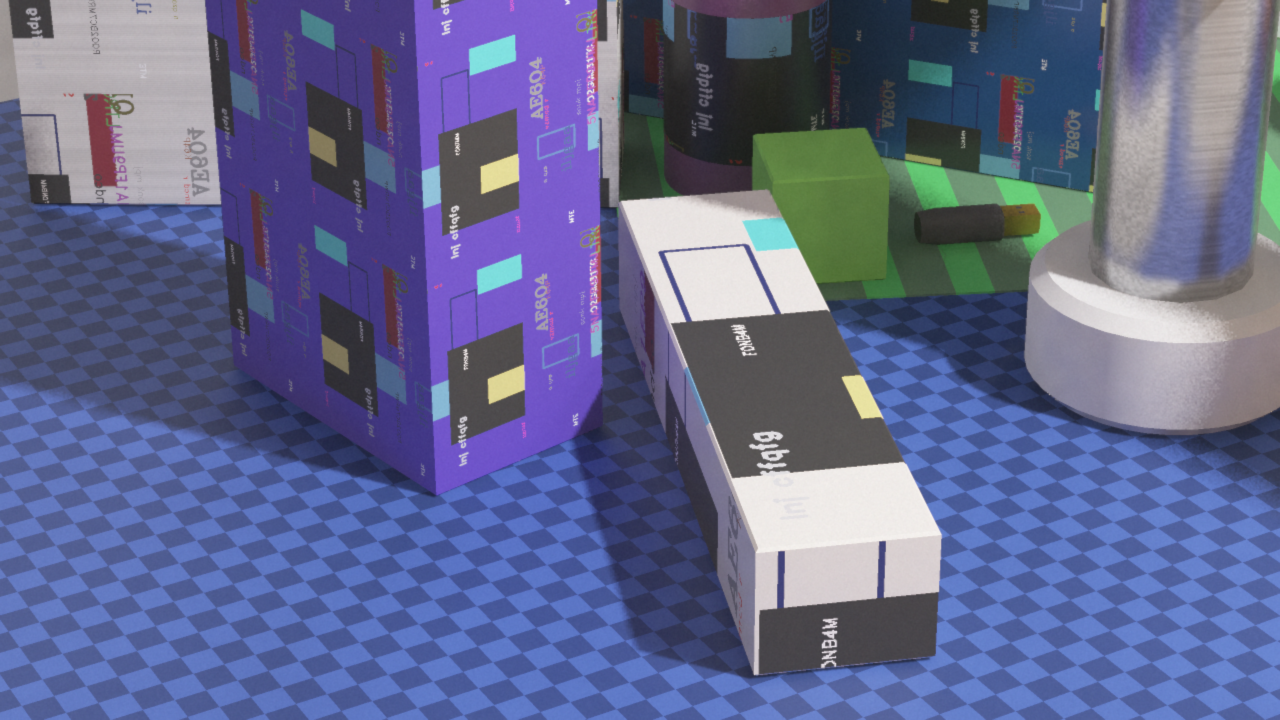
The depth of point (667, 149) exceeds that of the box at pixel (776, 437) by 21 centimetres.
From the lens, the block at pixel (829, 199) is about 91 centimetres away.
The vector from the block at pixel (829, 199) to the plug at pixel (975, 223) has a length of 6 centimetres.
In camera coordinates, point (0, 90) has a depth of 137 centimetres.
